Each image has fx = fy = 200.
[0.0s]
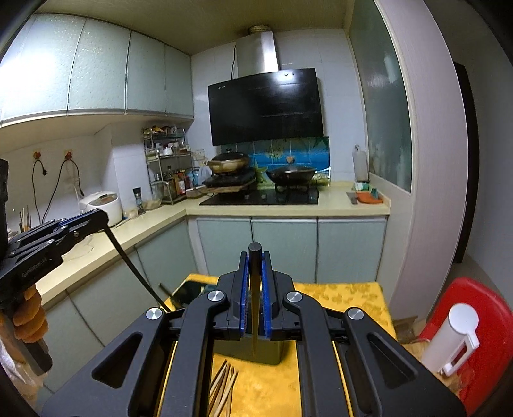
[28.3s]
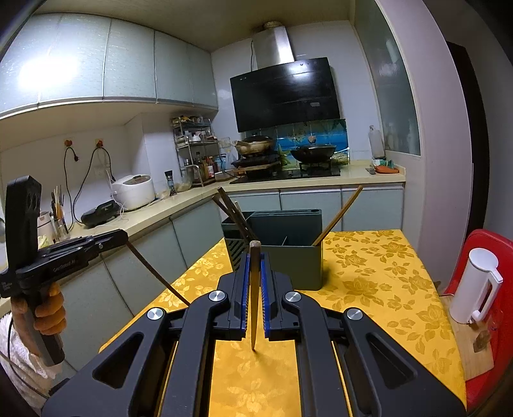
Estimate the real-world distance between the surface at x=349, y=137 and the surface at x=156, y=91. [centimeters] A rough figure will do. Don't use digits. One hundred forty-seven centimetres.
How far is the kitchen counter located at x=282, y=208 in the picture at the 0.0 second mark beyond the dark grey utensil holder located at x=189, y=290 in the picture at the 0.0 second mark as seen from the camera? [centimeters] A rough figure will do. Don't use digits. Sixty-four centimetres.
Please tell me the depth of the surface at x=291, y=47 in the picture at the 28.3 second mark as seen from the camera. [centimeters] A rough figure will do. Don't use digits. One hundred nineteen centimetres.
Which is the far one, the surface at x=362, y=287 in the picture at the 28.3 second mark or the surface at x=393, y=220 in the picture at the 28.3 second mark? The surface at x=393, y=220 in the picture at the 28.3 second mark.
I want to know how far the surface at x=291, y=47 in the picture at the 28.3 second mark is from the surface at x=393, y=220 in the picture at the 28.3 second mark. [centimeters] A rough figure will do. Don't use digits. One hundred fifty-one centimetres.
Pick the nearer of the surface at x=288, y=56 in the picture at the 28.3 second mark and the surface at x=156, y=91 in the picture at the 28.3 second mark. The surface at x=156, y=91 in the picture at the 28.3 second mark.
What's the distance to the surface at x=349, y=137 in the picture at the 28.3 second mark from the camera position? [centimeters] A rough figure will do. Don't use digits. One hundred thirty-seven centimetres.
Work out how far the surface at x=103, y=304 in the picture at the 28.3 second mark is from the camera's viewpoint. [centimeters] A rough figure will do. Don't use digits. Fifty-five centimetres.
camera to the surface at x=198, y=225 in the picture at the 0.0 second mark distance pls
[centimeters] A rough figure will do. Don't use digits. One hundred twenty-two centimetres.
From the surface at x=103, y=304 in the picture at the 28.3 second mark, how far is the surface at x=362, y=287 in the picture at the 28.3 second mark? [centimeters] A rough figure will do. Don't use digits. Eighty-nine centimetres.
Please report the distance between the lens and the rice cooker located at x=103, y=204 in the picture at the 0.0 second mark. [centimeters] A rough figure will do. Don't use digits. Ninety centimetres.
